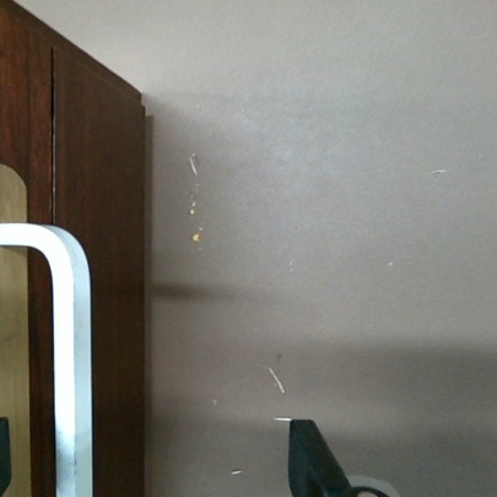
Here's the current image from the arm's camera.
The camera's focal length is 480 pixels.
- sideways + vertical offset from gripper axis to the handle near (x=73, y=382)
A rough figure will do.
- The offset is 1 inch to the left and 1 inch up.
